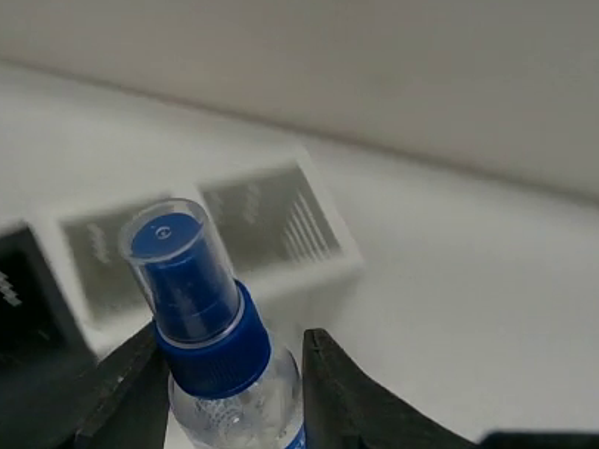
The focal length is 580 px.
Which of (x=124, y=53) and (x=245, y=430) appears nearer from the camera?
(x=245, y=430)

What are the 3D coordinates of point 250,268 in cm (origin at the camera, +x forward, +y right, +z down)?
(49.0, -4.3, 3.8)

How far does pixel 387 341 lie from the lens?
0.495 metres

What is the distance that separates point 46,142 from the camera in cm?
53.7

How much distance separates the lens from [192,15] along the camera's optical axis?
49.9 cm

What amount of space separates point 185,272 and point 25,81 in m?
0.547

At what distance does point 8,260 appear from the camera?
338mm

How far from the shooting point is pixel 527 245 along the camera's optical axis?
1.900 feet

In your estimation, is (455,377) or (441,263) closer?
(455,377)

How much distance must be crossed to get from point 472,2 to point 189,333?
418 mm

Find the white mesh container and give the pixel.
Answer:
[235,222]

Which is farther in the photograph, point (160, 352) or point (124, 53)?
point (124, 53)

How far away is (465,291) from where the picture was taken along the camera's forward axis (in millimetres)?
537

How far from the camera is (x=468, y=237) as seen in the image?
0.571m

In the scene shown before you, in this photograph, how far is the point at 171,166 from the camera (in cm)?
54.9

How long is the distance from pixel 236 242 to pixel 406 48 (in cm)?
21.5

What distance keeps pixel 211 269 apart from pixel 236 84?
0.468m

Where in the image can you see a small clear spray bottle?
(241,442)

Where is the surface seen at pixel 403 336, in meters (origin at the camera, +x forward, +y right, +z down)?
(0.501, 0.090, 0.097)
